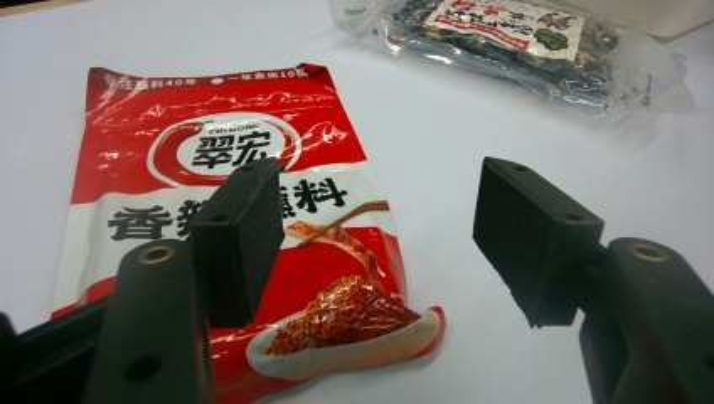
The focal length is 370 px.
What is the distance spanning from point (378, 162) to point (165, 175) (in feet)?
0.385

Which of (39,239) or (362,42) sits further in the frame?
(362,42)

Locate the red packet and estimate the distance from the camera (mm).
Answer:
[209, 169], 203 mm

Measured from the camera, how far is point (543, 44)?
28.6 cm

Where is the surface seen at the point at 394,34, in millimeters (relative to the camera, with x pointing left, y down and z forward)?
(-31, -137, 298)

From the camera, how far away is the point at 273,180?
0.101 meters

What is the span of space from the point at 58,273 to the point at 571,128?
306mm

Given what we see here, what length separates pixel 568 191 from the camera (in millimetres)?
213

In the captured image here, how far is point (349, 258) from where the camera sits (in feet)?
0.492

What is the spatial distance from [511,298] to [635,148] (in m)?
0.161

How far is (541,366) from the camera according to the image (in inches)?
5.79

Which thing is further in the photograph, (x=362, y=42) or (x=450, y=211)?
(x=362, y=42)

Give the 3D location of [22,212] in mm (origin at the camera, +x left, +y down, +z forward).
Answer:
(163, 5, 177)

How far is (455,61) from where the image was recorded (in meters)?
0.283

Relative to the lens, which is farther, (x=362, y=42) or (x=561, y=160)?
(x=362, y=42)

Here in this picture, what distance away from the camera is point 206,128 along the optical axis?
8.79 inches

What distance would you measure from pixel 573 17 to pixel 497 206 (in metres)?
0.325

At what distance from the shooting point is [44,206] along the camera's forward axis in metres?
0.181
